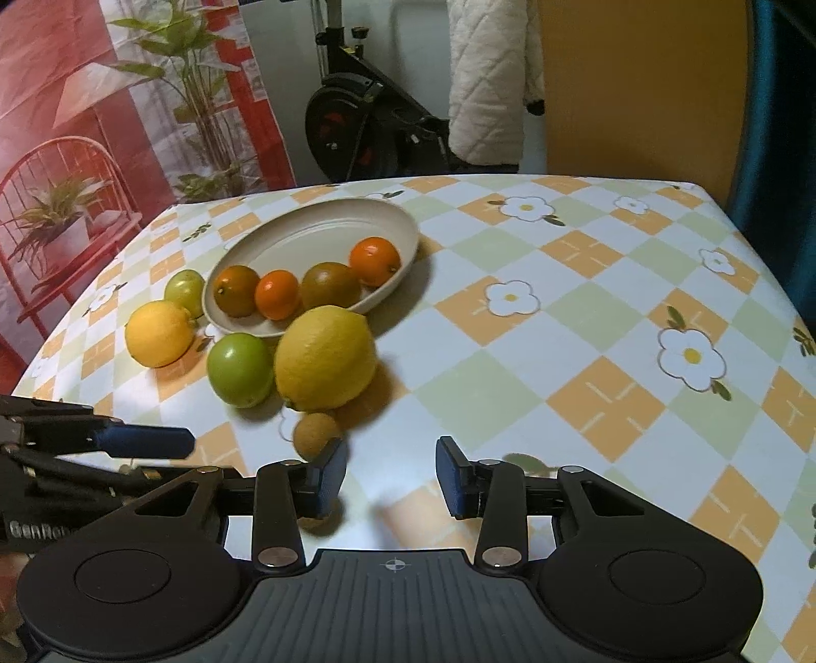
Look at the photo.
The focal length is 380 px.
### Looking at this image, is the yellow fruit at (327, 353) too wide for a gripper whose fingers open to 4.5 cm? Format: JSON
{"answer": true}

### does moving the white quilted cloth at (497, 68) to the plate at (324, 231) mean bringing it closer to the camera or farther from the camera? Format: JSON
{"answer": "closer"}

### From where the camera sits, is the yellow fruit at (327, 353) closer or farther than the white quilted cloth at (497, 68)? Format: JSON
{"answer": "closer"}

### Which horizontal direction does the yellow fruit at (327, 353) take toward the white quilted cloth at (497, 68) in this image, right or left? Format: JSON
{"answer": "right"}

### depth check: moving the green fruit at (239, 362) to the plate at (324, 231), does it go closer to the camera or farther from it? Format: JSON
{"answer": "farther"}

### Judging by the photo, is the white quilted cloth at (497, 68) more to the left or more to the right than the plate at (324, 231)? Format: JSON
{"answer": "right"}

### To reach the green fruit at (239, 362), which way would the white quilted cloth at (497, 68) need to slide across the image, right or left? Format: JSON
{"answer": "left"}

